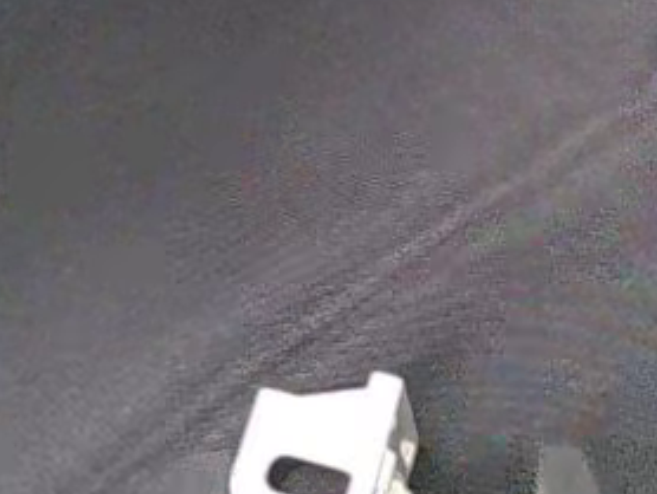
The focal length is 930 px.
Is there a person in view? No, there isn't.
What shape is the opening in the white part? A rounded slot.
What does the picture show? A blurry view of a dark grey surface with a faint diagonal crease, and a white part with an opening at the bottom edge.
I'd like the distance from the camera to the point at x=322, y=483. 22.0 cm
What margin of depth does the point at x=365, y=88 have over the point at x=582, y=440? 5.3 cm
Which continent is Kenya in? Africa.
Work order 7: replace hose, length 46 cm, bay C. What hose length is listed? The listed hose length is 46 cm.
